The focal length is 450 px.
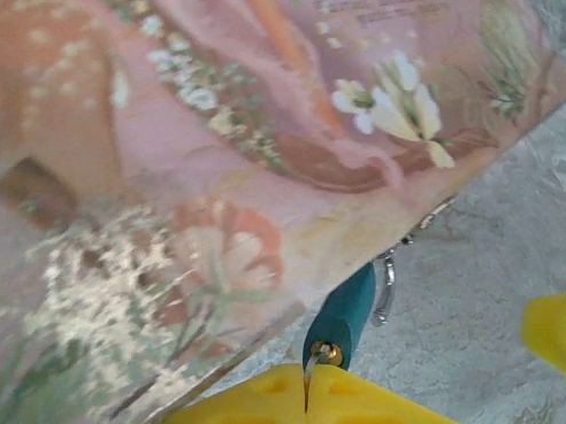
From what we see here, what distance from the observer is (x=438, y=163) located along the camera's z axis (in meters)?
0.108

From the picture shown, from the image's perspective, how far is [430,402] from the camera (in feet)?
0.654

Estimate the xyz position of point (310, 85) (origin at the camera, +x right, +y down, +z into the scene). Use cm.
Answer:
(0.5, -2.5, 9.1)

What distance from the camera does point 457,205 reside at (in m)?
0.260

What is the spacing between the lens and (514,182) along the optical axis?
310mm

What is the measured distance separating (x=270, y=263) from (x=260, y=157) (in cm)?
1.8

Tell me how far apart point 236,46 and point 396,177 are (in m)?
0.043

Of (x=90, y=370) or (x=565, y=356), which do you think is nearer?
(x=90, y=370)

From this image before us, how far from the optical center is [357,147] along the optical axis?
3.67 inches

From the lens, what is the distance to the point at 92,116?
2.45 inches

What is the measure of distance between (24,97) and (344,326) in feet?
0.244

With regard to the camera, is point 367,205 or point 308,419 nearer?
point 308,419

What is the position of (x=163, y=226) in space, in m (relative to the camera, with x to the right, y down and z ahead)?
(-0.016, 0.002, 0.063)

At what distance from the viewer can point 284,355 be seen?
165 mm

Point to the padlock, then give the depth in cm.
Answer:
(342, 311), 10.2 cm

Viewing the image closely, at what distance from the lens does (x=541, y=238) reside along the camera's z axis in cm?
30.7

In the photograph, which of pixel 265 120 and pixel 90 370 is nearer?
pixel 90 370

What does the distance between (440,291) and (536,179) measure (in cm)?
16.5
